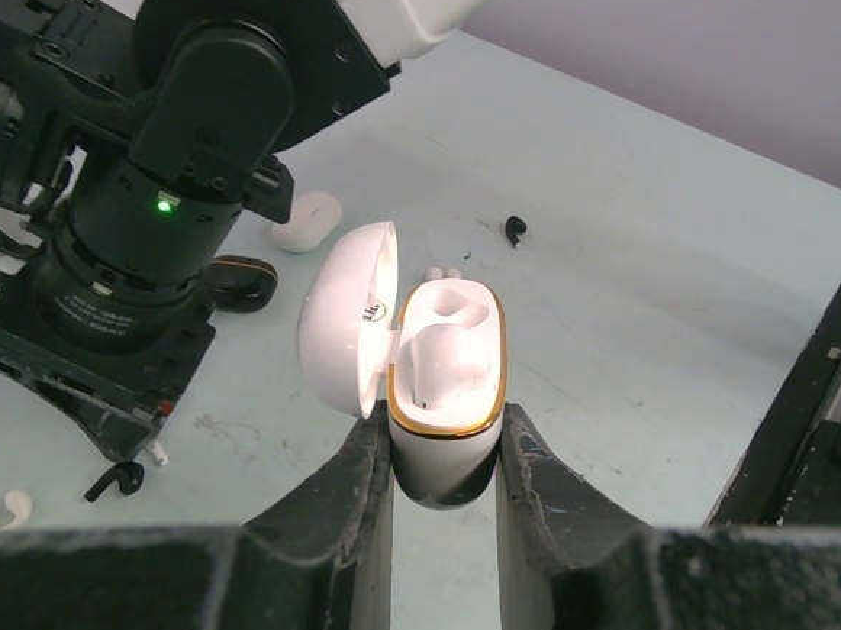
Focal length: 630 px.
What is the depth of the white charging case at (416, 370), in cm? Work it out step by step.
Real span: about 4.2 cm
Endpoints: (306, 297), (501, 427)
Span in the image = sqrt((501 - 306)^2 + (427 - 297)^2) = 234 px
Distance from the camera = focal length * real span / span in the image = 630 * 4.2 / 234 = 11.3 cm
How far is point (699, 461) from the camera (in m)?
0.39
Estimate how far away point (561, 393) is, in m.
0.42
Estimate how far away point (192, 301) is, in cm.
31.0
